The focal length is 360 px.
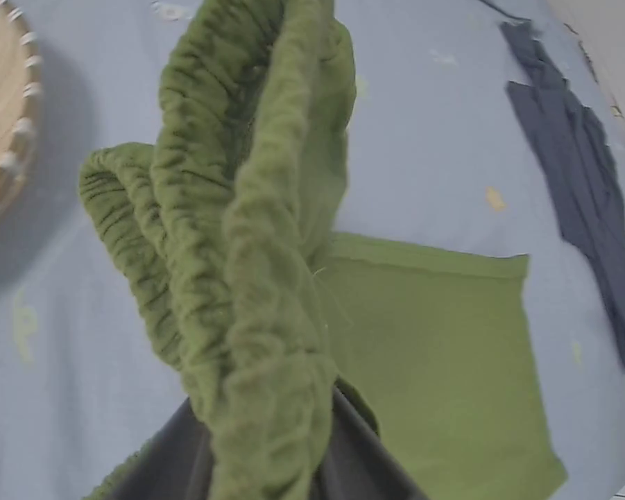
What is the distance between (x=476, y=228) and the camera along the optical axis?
1.335 feet

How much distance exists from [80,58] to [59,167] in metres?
0.12

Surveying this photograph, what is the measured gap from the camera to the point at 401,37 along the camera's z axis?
477mm

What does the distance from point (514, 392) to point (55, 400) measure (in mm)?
410

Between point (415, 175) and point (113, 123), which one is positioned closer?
point (113, 123)

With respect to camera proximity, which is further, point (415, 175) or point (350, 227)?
point (415, 175)

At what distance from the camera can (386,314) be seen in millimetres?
311

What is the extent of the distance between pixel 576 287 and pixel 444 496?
356mm

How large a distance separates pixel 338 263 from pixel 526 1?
88.5 cm

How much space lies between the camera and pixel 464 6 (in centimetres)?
61.9

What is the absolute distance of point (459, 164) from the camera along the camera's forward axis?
0.43 metres

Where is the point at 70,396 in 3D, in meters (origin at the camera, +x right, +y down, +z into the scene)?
(-0.159, 0.105, 0.203)

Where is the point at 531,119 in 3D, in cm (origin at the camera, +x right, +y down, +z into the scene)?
(38.1, -20.9, 54.5)

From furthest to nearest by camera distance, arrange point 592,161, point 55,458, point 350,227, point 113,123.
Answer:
point 592,161 > point 350,227 > point 113,123 > point 55,458

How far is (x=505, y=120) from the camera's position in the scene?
0.52 m

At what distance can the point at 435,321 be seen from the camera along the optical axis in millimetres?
330

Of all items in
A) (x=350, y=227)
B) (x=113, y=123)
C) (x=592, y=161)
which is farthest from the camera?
(x=592, y=161)

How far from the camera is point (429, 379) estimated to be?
31.0 cm

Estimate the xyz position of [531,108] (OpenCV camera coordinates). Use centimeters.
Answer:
(39.3, -23.4, 55.8)

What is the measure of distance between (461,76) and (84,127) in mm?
528

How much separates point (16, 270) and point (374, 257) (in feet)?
0.94

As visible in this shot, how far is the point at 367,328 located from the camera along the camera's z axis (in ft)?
0.98

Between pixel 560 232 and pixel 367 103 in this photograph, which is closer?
pixel 367 103
